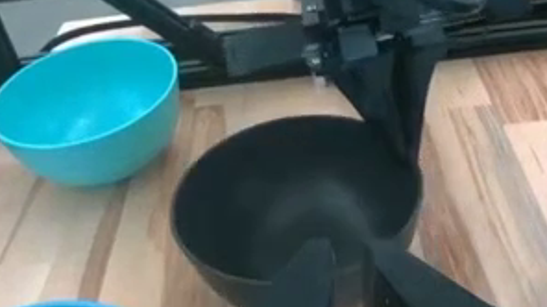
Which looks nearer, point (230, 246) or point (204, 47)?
point (230, 246)

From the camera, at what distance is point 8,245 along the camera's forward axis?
1.500 feet

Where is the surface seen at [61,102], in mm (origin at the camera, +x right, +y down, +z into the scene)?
(-183, -44, 524)

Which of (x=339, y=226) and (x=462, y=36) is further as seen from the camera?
(x=462, y=36)

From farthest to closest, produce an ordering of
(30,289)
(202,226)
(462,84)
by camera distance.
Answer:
(462,84) → (30,289) → (202,226)

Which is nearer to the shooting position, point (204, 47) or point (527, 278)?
point (527, 278)

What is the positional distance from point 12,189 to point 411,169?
0.337 m

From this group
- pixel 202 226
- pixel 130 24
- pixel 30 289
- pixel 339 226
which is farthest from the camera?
pixel 130 24

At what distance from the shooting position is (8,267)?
0.440m

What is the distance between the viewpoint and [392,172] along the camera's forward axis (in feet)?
1.251

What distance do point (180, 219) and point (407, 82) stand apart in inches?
6.17

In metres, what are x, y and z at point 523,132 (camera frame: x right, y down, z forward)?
(0.202, -0.017, 0.477)

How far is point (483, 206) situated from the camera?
42.3cm

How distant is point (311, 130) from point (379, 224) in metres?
0.078

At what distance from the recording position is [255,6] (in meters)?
0.698

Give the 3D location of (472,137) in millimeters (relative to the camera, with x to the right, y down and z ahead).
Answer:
(161, -13, 479)

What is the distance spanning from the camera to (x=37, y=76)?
1.673 ft

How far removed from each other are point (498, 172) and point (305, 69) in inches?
8.19

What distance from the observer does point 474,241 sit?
0.399 m

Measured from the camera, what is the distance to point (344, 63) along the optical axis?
0.338 metres

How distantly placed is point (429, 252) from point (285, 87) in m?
0.232

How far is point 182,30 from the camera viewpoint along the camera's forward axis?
1.830ft

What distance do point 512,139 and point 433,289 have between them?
1.394 ft
